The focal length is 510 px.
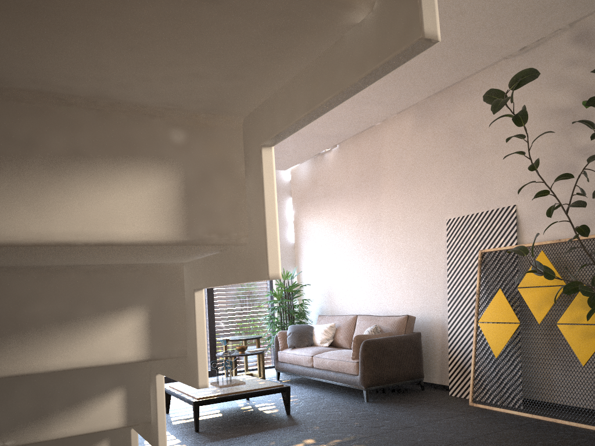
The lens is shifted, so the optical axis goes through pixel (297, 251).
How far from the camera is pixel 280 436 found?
4.55 m

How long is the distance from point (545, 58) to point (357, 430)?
394 centimetres

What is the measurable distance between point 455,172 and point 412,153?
80 cm

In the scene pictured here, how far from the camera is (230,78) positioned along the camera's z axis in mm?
566

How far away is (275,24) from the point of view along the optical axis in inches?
18.1

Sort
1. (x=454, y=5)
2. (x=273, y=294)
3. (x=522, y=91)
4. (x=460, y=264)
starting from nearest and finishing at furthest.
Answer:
(x=454, y=5)
(x=522, y=91)
(x=460, y=264)
(x=273, y=294)

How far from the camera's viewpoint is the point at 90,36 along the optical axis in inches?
18.1

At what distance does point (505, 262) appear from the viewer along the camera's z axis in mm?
5312

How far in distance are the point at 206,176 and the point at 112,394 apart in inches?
27.0

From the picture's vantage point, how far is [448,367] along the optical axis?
19.2 feet

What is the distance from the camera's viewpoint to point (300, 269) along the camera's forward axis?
30.0 ft

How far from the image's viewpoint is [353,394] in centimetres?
621

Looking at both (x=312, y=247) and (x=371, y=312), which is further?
(x=312, y=247)

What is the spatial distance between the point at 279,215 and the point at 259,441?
5.30 meters

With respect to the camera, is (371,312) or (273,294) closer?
(371,312)

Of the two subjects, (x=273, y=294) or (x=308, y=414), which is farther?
(x=273, y=294)

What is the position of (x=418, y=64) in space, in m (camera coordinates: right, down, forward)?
(1.19, -1.84, 5.07)

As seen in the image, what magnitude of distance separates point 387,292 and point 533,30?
3.67 m

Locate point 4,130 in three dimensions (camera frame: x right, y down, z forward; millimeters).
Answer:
(-316, -130, 556)

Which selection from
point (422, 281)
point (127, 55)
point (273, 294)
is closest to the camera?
point (127, 55)

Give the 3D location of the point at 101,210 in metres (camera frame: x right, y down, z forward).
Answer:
(-0.23, -0.05, 0.60)

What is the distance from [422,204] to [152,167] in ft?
20.0

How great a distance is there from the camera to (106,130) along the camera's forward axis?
0.61 meters
